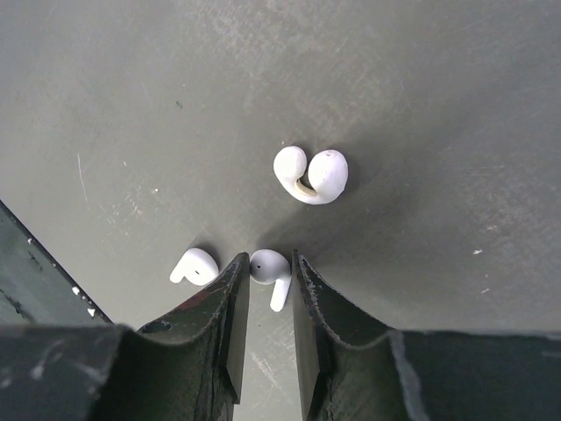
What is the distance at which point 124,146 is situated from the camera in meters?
0.17

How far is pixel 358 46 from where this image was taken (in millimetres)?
115

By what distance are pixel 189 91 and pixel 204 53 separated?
0.02 meters

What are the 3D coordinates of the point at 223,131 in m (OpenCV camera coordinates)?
(-0.024, -0.035, 0.144)

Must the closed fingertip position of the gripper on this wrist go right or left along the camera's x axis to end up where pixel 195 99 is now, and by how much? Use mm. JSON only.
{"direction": "left", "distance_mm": 32}

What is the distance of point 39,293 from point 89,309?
1.81 inches

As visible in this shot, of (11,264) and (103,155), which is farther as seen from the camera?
(11,264)

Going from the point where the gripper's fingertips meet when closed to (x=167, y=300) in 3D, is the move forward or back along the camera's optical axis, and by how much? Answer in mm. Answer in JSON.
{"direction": "forward", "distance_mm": 42}

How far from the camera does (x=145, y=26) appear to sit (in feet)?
0.47

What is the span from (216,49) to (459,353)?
0.14 meters

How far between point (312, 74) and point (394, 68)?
28 millimetres

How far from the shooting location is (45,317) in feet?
0.78

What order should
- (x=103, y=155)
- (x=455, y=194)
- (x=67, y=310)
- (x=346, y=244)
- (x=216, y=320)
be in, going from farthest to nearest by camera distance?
(x=67, y=310) > (x=103, y=155) > (x=346, y=244) > (x=455, y=194) > (x=216, y=320)

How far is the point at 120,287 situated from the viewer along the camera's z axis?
203 mm

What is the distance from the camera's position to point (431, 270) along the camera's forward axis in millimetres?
130

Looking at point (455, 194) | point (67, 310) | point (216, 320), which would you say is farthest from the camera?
point (67, 310)

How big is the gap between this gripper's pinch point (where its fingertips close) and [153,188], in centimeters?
7.0

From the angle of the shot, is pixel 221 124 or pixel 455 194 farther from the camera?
pixel 221 124

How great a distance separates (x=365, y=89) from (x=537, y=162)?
59 mm

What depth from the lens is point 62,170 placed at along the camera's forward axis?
0.622 feet

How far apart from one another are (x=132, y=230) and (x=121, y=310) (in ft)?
0.20

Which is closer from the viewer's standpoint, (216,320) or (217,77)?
(216,320)

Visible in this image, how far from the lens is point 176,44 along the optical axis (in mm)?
140

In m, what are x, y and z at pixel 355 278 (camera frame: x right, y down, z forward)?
(0.031, 0.027, 0.143)

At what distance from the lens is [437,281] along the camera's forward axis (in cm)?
13.1

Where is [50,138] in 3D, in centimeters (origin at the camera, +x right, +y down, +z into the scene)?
(-12.5, -4.1, 18.5)

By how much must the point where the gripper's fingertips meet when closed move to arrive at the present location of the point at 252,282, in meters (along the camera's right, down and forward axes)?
(-0.010, 0.013, 0.015)
